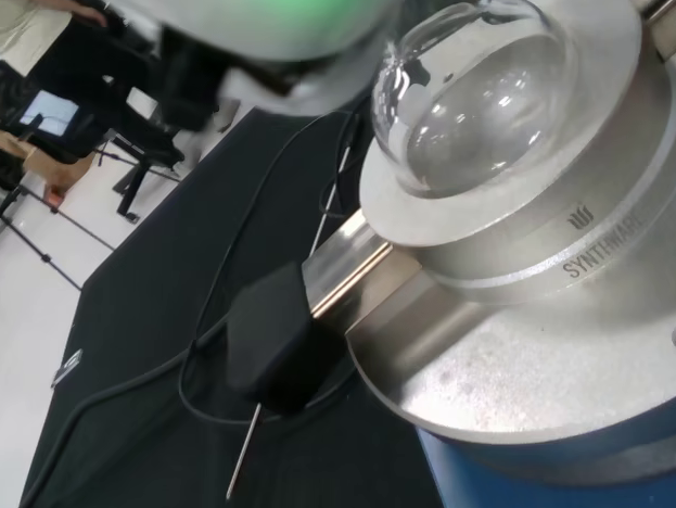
Q: What is the distance between the camera and pixel (457,265)?
A: 15.1 cm.
Q: Which object, pixel (178,293) or pixel (265,373), has more distance to the camera?
A: Pixel (178,293).
Q: What's the camera's distance to pixel (272,467)?
A: 34.1 cm.
Q: How far does the camera sit from pixel (13,98)?
A: 313.2 cm.
